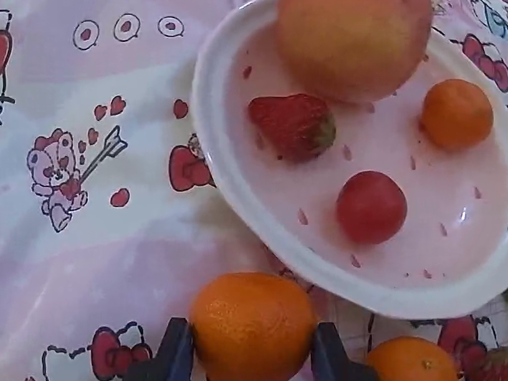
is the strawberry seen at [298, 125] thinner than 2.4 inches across yes
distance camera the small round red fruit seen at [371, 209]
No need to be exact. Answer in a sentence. I'd estimate 6 inches.
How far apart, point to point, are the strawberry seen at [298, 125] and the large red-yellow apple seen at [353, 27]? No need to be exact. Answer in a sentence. My estimate is 2 inches.
